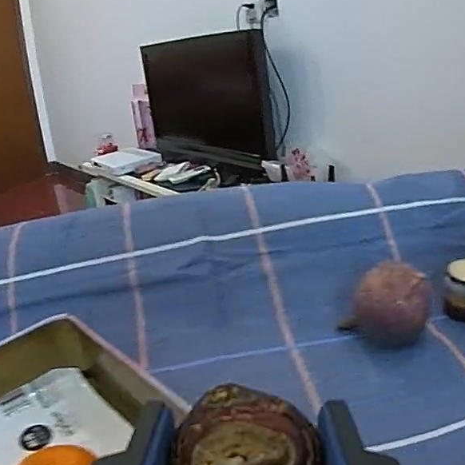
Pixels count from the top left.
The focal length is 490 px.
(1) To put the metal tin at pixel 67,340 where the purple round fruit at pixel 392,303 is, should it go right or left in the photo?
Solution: right
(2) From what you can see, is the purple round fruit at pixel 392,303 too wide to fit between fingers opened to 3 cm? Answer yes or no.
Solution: yes
